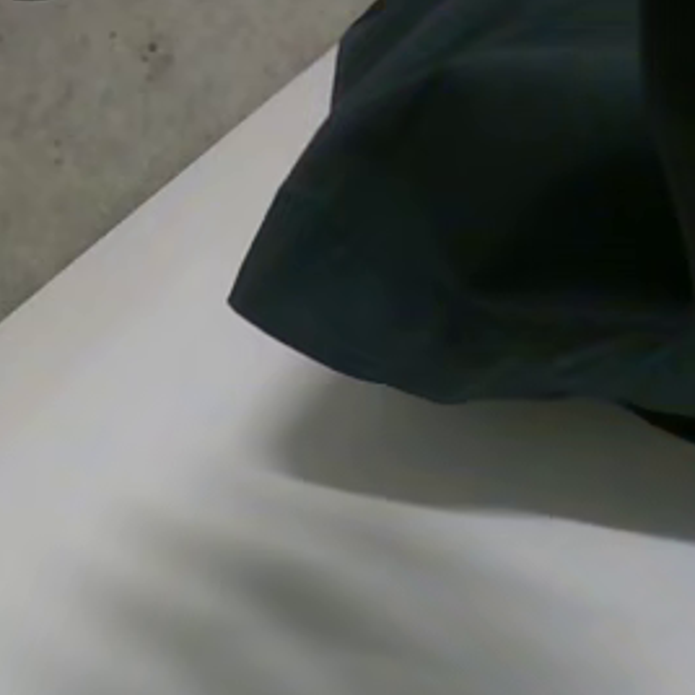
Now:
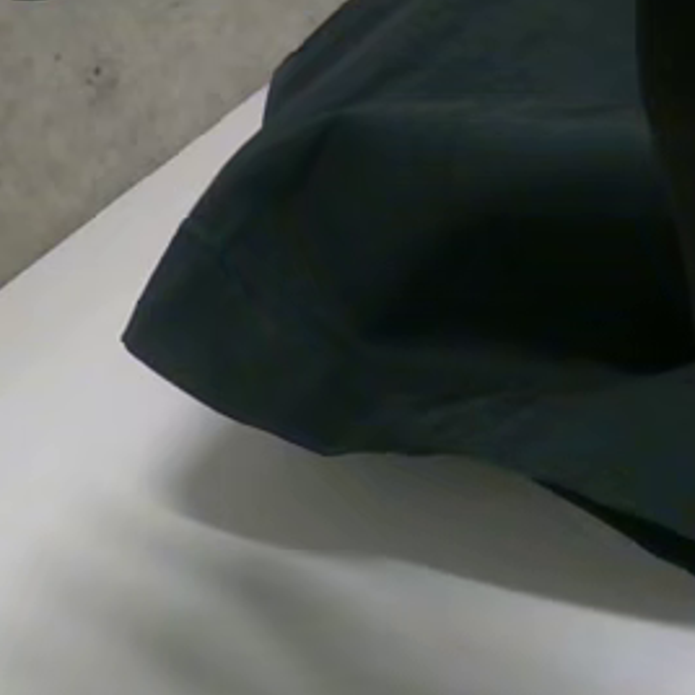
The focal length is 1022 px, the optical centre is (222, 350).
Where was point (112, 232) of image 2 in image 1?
[175, 207]
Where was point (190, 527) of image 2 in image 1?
[293, 486]
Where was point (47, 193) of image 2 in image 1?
[108, 171]
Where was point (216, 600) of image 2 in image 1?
[327, 556]
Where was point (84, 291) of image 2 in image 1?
[153, 266]
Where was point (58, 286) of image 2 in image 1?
[125, 262]
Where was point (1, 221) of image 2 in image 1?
[63, 201]
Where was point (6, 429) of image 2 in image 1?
[87, 401]
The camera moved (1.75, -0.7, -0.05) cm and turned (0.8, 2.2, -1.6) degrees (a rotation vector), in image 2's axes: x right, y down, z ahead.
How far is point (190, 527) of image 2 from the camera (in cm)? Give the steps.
Same point in image 1: (293, 486)
Lens distortion: small
With the camera's turn undone = (293, 486) rotated by (-0.8, -2.2, 1.6) degrees = (250, 502)
Disparity in x = 250 - 190 = 60 px
Pixels from centre = 250 - 222 = 28 px
Depth = (focal length × move right - pixels from centre × move ahead) / disparity = (1022 × 1.75 - 28 × (-0.05)) / 60 = (1788.5 - (-1.4)) / 60 = 1789.9 / 60 = 29.8 cm
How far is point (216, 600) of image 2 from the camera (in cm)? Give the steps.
Same point in image 1: (327, 556)
Lens distortion: small
With the camera's turn undone = (327, 556) rotated by (-0.8, -2.2, 1.6) degrees = (282, 573)
Disparity in x = 282 - 216 = 66 px
Pixels from centre = 282 - 222 = 60 px
Depth = (focal length × move right - pixels from centre × move ahead) / disparity = (1022 × 1.75 - 60 × (-0.05)) / 66 = (1788.5 - (-3)) / 66 = 1791.5 / 66 = 27.1 cm
